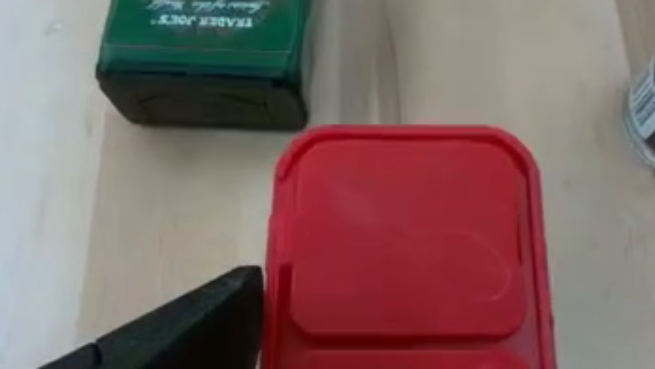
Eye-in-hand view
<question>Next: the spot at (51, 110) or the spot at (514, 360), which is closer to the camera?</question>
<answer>spot at (514, 360)</answer>
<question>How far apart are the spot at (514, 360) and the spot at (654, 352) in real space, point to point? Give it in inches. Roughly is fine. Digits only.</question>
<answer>4</answer>
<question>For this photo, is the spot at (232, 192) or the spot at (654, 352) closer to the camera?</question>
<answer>spot at (654, 352)</answer>
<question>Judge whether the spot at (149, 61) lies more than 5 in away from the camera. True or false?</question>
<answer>True</answer>
